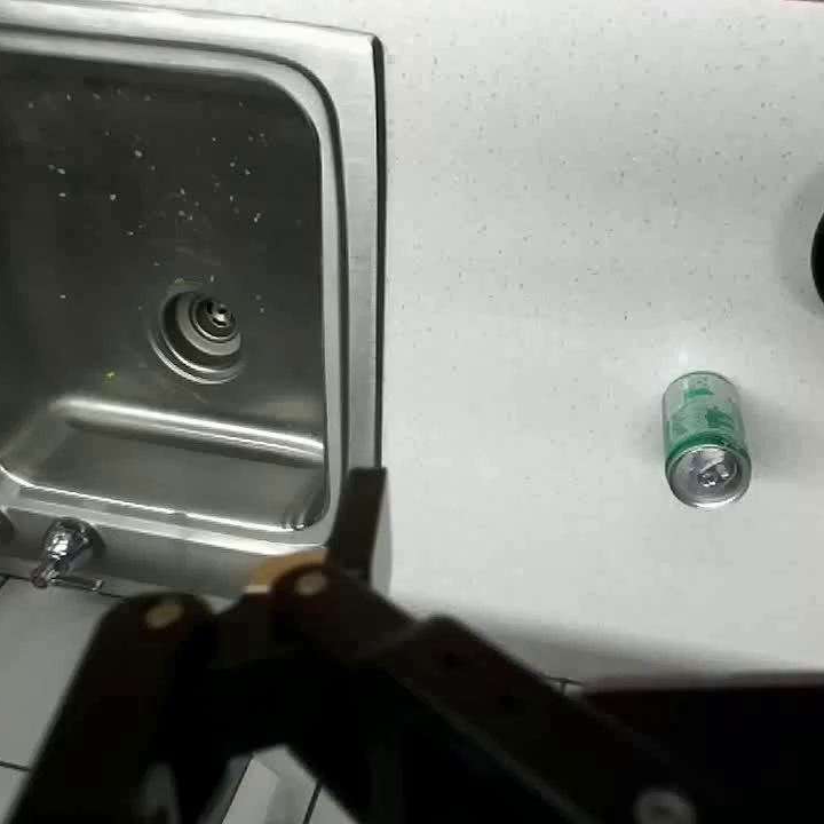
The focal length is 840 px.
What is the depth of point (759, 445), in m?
0.663
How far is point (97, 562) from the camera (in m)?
0.870
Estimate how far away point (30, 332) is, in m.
0.870
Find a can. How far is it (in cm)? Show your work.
Pixel: (706, 450)
Edge pixels: (664, 441), (745, 437)
Span in pixels = sqrt((745 - 664)^2 + (441 - 437)^2) = 81 px
Real span: about 5.3 cm
Distance = focal length * real span / span in pixels = 840 * 5.3 / 81 = 55.0 cm
